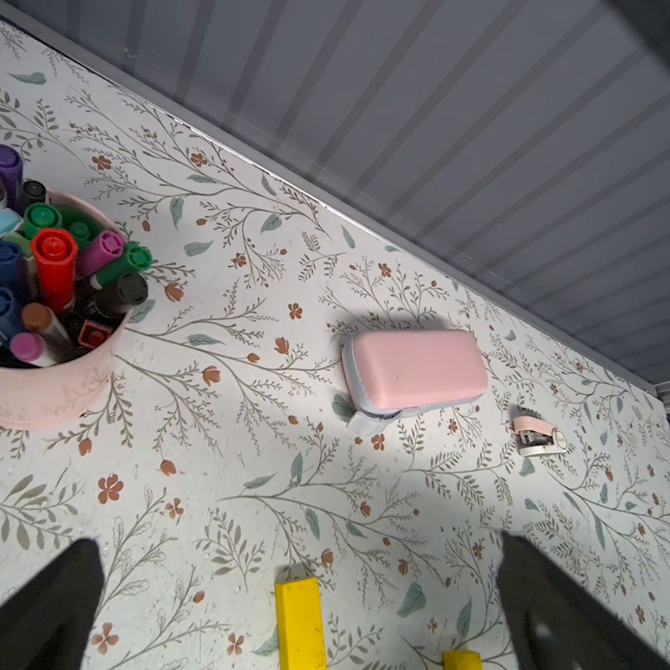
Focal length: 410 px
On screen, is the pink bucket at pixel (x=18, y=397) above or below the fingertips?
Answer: above
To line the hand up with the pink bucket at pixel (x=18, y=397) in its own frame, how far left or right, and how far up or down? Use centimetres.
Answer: 13.5 centimetres left, 3.1 centimetres down
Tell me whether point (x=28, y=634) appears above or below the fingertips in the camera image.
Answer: below
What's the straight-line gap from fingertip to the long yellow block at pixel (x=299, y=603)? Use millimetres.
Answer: 231 millimetres
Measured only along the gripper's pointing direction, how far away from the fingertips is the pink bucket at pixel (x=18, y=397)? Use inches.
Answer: 4.0 inches
